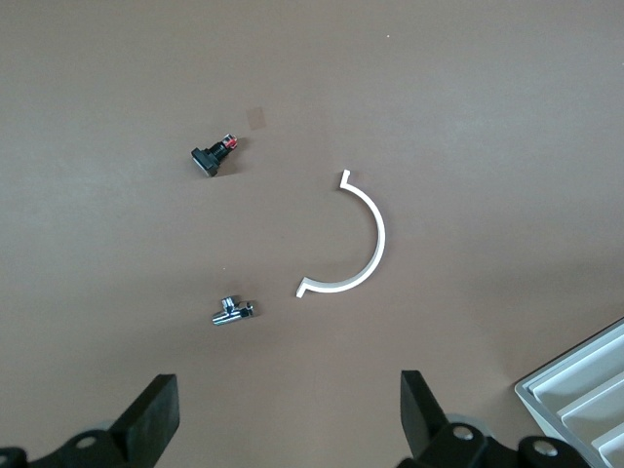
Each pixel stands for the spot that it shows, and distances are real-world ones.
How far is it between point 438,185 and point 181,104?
0.38 m

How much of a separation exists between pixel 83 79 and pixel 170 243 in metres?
0.26

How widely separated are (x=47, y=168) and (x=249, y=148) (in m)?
0.30

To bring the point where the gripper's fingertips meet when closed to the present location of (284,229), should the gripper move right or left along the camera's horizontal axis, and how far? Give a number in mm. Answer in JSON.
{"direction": "left", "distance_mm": 35}

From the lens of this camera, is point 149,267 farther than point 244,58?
Yes

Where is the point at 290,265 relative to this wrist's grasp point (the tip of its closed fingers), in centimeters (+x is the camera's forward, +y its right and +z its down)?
(39.5, -2.7, -2.2)

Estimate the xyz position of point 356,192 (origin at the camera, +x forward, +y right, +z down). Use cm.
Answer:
(52.9, 5.8, -6.4)

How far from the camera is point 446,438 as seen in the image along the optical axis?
0.10 m

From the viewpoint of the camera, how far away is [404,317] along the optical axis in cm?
56.4

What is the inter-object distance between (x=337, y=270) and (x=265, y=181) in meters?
0.17

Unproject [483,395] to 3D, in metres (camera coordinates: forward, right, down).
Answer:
(0.575, 0.257, 0.241)

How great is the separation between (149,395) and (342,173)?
0.45 metres

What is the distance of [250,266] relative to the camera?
22.11 inches

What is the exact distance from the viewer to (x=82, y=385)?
0.59 metres

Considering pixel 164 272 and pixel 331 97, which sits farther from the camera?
pixel 164 272

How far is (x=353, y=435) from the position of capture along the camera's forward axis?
0.59 metres

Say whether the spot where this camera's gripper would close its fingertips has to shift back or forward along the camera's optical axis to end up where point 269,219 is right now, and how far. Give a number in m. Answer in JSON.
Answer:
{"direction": "forward", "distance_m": 0.388}

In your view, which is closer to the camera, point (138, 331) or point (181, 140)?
point (181, 140)

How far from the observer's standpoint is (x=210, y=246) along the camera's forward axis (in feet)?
1.84

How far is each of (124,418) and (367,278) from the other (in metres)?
0.46

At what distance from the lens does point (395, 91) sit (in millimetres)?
527

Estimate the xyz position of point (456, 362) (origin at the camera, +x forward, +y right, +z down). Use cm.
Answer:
(57.0, 21.5, 18.8)

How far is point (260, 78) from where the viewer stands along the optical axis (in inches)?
20.86

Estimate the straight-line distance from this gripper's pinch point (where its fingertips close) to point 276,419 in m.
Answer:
0.48

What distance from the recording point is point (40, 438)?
0.60 metres
